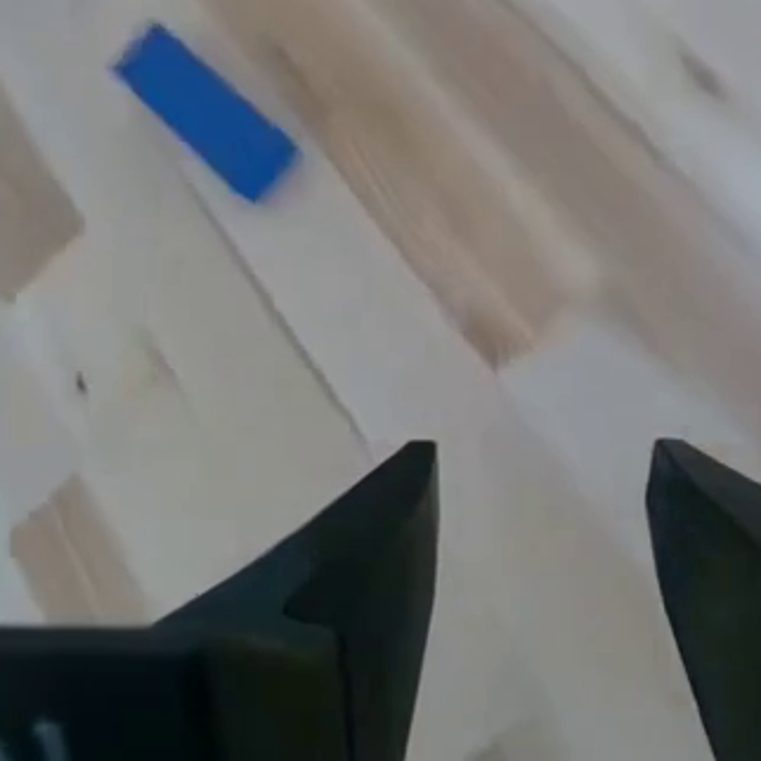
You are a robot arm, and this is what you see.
Am I right that the blue block is wider than 4 centimetres? Reply YES or NO.
NO.
Camera distance of the blue block (centimeters)?
29.4
